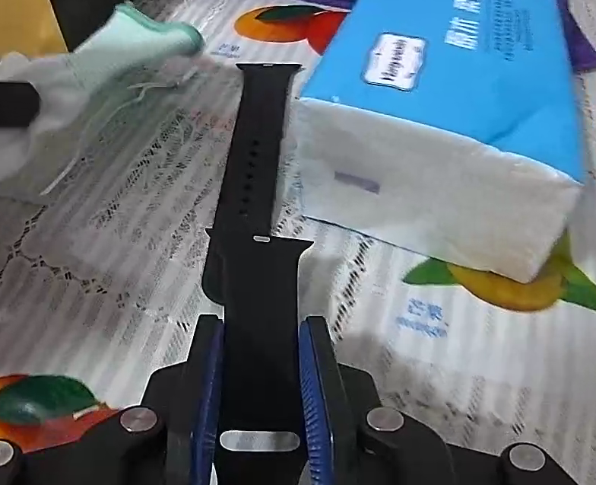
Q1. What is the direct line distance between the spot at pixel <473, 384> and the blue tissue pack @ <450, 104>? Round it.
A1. 8cm

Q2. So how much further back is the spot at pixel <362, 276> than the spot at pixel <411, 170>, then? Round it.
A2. 2cm

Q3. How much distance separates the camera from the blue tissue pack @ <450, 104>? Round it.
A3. 12cm

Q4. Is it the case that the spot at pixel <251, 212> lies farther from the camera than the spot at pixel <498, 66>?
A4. yes

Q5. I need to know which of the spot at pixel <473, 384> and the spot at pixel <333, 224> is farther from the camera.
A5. the spot at pixel <333, 224>

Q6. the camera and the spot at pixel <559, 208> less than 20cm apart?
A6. yes

